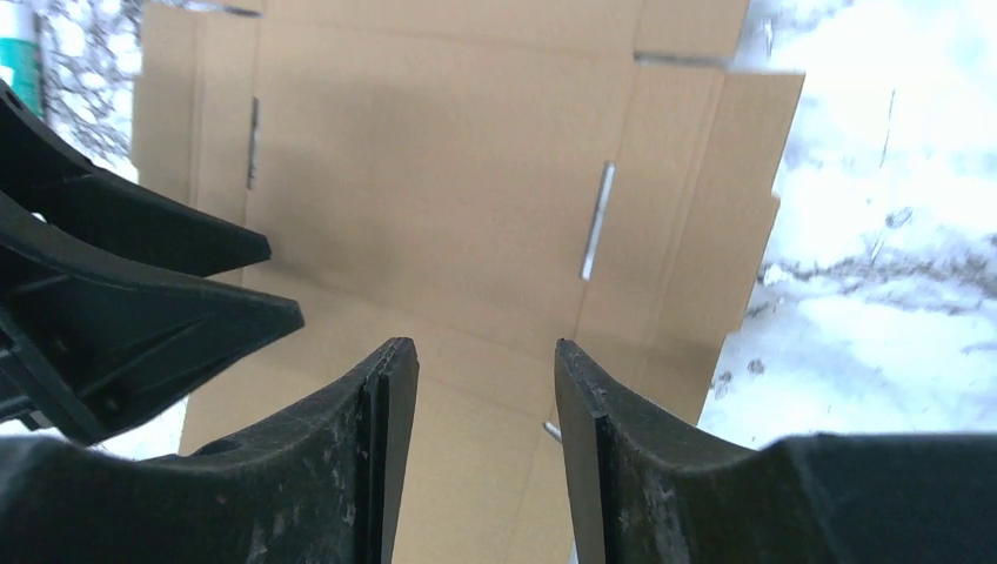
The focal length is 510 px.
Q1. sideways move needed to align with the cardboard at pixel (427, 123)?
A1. Measured sideways from the fingers, the position of the cardboard at pixel (427, 123) is 3.0 centimetres left.

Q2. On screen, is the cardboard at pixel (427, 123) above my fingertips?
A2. Yes.

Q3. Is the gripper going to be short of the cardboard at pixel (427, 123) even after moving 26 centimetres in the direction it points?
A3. No

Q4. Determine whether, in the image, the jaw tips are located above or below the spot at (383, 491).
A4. The jaw tips appear above the spot at (383, 491) in the image.

